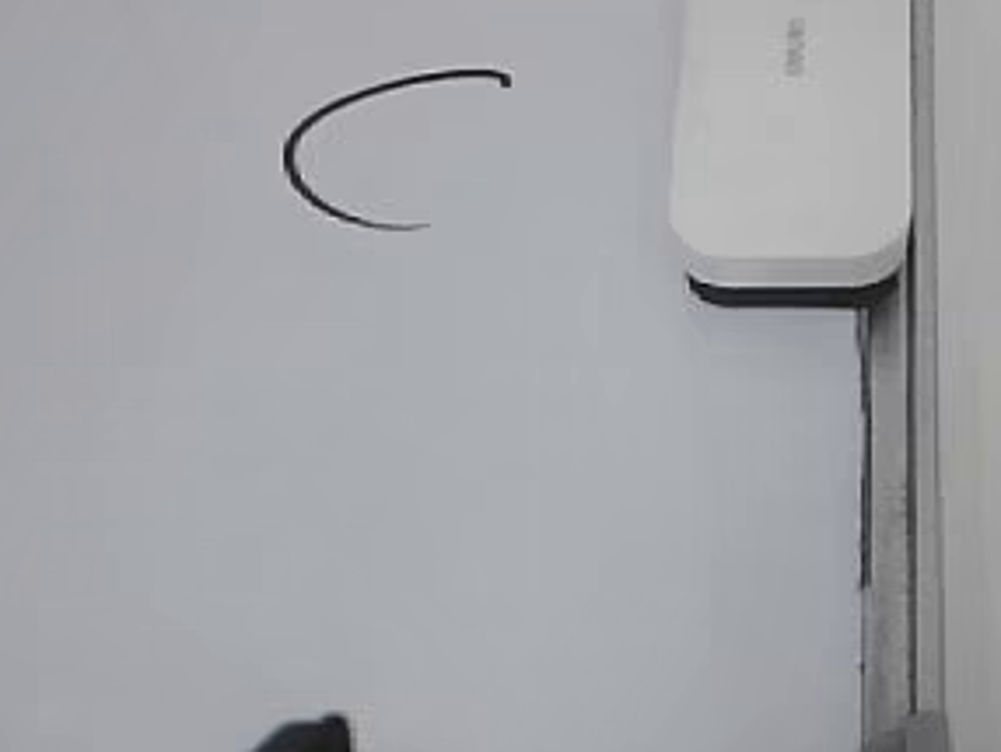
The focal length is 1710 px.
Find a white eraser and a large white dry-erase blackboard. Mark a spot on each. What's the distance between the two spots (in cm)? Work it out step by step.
White eraser: pixel (792, 134), depth ≈ 43.8 cm
Large white dry-erase blackboard: pixel (54, 438), depth ≈ 42.1 cm
Difference across the image ≈ 19.7 cm
Depth difference = 43.8 − 42.1 = 1.7 cm
Distance = √(difference across the image² + depth difference²) = √(19.7² + 1.7²) = 19.8 cm
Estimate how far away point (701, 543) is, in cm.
39.2
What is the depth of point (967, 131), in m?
0.485
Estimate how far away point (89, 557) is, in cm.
39.9
